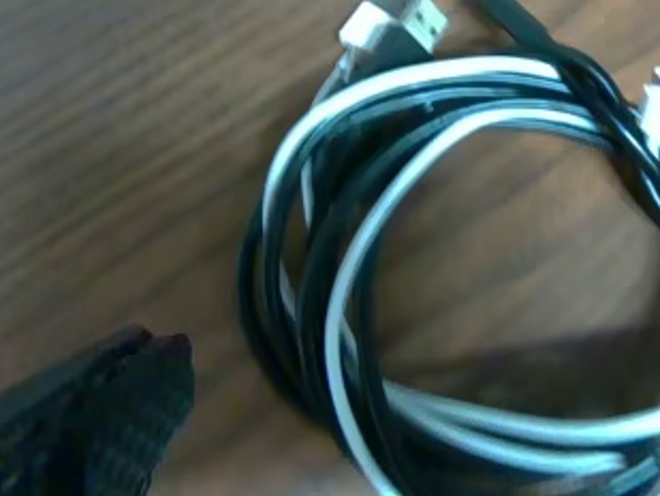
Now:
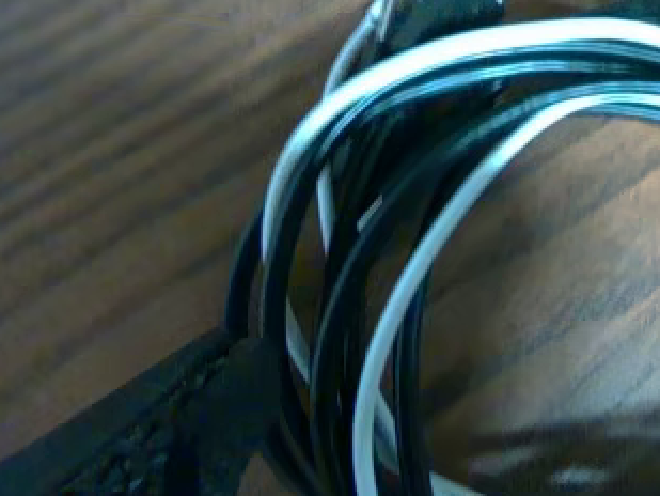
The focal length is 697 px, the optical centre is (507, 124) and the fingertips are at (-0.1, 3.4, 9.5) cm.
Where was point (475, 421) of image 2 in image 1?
[421, 354]
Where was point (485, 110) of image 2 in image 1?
[417, 124]
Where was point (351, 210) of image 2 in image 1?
[324, 198]
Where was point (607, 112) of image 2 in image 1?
[510, 126]
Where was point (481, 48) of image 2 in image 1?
[410, 81]
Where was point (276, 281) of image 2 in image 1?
[273, 251]
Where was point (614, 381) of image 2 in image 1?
[528, 323]
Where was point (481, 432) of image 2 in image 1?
[427, 362]
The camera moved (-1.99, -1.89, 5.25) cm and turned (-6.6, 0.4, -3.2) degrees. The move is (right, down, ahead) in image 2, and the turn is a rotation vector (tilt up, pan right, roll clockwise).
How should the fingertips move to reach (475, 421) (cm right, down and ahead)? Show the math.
Match in image 1: (421, 354)
Lens distortion: small
Corrected for the turn = (421, 354) rotated by (6.6, -0.4, 3.2) degrees = (409, 263)
Disparity in y = 263 - 421 = -158 px
Pixels from centre = 263 - 124 = 139 px
Depth = (focal length * move down - pixels from centre * move ahead) / disparity = (697 * (-1.89) - 139 * 5.25) / (-158) = (-1317.33 - 729.75) / (-158) = -2047.08 / (-158) = 13.0 cm
Right of the camera = (x - centre x) * depth / focal length = (475 - 507) * 13.0 / 697 = -0.6 cm
Down from the camera = (y - centre y) * depth / focal length = (421 - 124) * 13.0 / 697 = 5.5 cm
From the fingertips = (right, down, depth) - fingertips = (-0.6, 5.5, 13.0) - (-0.1, 3.4, 9.5) = (-0.5, 2.1, 3.5) cm
If I closed now, would that point be between the fingertips? no
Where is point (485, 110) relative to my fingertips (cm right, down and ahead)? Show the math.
Match in image 1: (417, 124)
Lens distortion: small
Corrected for the turn = (417, 124) rotated by (6.6, -0.4, 3.2) degrees = (414, 38)
Disparity in y = 38 - 110 = -72 px
Pixels from centre = 38 - 124 = -86 px
Depth = (focal length * move down - pixels from centre * move ahead) / disparity = (697 * (-1.89) - (-86) * 5.25) / (-72) = (-1317.33 - (-451.5)) / (-72) = -865.83 / (-72) = 12.0 cm
Right of the camera = (x - centre x) * depth / focal length = (485 - 507) * 12.0 / 697 = -0.4 cm
Down from the camera = (y - centre y) * depth / focal length = (110 - 124) * 12.0 / 697 = -0.2 cm
From the fingertips = (right, down, depth) - fingertips = (-0.4, -0.2, 12.0) - (-0.1, 3.4, 9.5) = (-0.3, -3.6, 2.5) cm
If I closed now, would that point be between the fingertips? no
